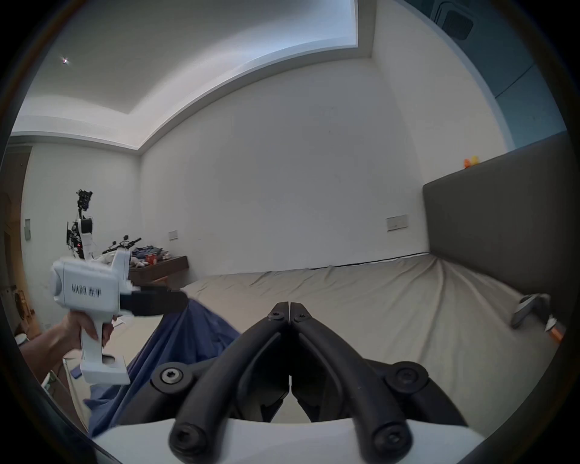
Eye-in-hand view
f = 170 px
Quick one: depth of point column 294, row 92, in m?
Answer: about 1.191 m
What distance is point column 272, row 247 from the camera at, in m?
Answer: about 1.364 m
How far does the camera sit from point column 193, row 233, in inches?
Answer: about 61.6 in
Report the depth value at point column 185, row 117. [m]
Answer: about 1.490 m
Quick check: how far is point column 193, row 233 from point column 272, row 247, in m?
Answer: about 0.866 m
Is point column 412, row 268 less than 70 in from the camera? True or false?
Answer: true
